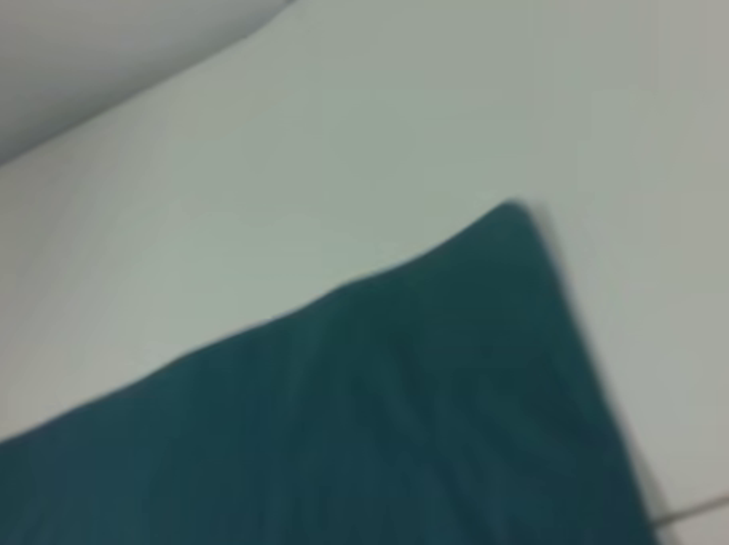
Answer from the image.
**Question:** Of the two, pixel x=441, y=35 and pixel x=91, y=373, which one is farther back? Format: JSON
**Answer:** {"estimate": "pixel x=441, y=35"}

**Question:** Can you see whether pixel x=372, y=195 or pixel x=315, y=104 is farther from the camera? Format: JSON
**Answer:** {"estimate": "pixel x=315, y=104"}

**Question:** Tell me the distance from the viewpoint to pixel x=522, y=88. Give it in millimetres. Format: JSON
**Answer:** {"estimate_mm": 602}

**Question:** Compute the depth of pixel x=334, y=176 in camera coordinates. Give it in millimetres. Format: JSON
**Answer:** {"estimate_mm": 633}

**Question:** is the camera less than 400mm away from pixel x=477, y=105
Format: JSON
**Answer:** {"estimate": false}

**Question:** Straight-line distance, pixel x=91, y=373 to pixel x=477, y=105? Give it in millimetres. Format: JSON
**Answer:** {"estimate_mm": 294}

